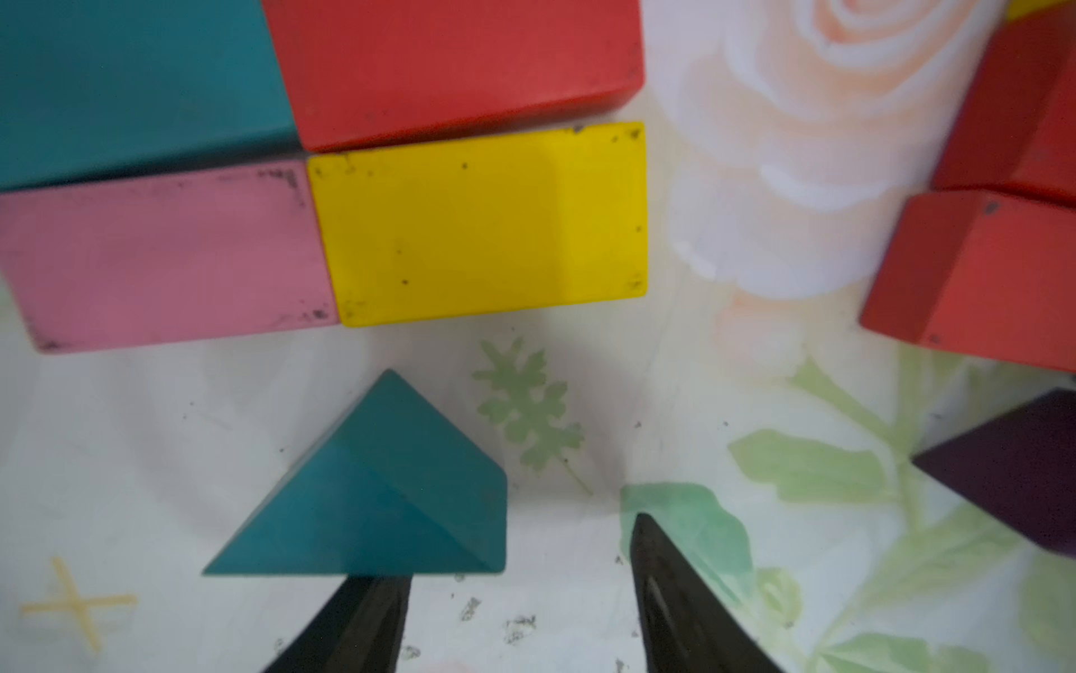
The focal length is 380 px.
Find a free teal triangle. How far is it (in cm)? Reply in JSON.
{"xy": [394, 498], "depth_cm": 6.8}
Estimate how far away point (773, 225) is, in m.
0.086
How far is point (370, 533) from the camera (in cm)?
6.9
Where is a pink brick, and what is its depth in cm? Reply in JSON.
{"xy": [181, 256], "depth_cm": 6.9}
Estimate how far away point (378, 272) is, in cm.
7.1
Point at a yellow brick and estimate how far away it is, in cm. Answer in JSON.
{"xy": [499, 222], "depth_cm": 7.0}
